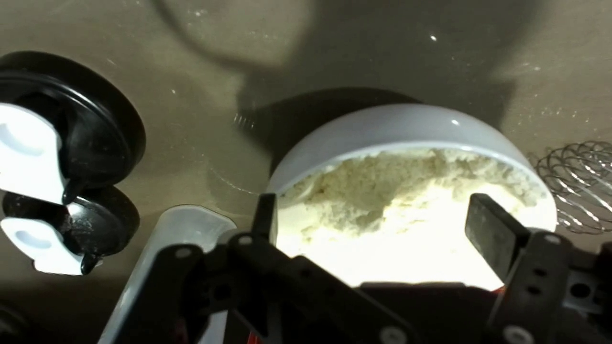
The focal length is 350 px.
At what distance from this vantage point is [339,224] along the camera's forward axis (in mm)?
187

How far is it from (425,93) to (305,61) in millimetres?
74

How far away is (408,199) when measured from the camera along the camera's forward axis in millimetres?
174

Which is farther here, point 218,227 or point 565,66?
point 218,227

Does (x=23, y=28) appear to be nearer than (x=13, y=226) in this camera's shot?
Yes

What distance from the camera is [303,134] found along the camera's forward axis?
23.4 cm

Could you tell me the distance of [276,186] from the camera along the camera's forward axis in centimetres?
17.3

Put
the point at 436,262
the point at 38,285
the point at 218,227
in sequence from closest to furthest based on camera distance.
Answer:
the point at 436,262
the point at 218,227
the point at 38,285

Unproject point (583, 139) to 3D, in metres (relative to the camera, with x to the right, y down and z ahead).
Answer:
(0.178, -0.022, 0.227)

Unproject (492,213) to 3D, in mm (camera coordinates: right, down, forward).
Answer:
(73, 16, 139)

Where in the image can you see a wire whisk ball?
(581, 186)

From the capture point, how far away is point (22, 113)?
6.79 inches

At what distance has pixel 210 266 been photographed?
11.0cm

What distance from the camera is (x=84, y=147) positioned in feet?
0.69

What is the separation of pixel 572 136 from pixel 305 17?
18.5 centimetres

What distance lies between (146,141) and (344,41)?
150mm

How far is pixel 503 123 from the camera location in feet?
0.72

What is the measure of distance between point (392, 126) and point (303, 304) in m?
0.10
